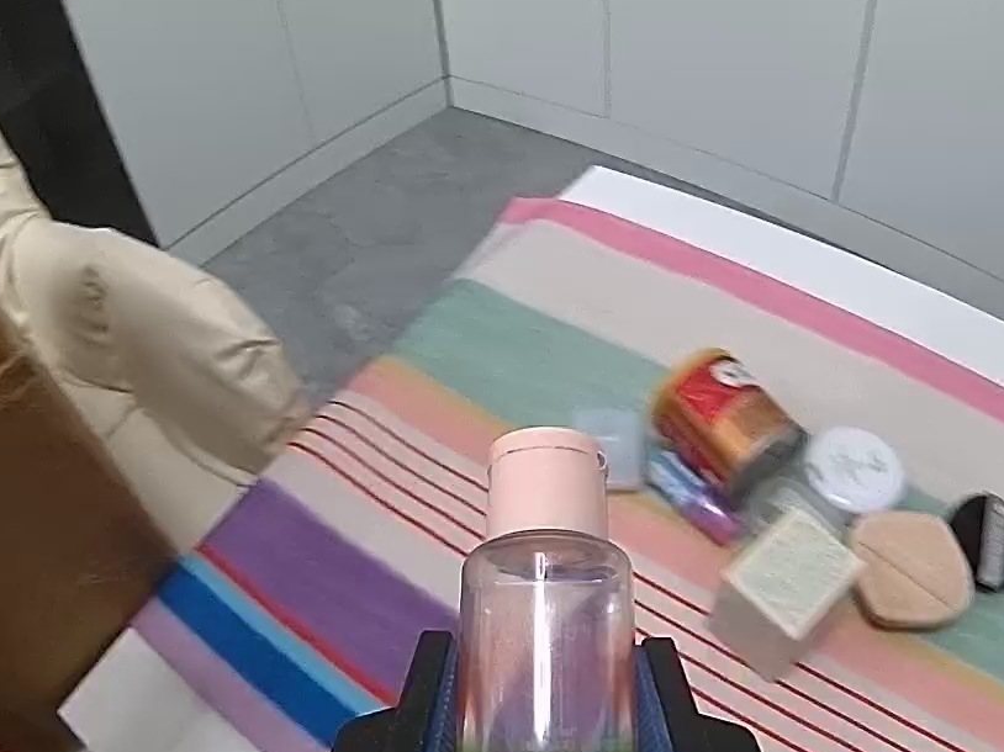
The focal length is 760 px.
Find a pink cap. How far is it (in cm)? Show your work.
Pixel: (549, 478)
Endpoints: (489, 483), (604, 482)
Apparent span = √((604 - 489)² + (483 - 482)²) = 115 px
Actual span ≈ 1.9 cm
Depth = focal length · actual span / apparent span = 760 · 1.9 / 115 = 12.6 cm
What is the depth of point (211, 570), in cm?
37.3
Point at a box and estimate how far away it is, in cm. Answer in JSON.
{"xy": [42, 550], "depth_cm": 29.1}
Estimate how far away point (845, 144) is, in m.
1.077
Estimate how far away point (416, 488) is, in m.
0.403
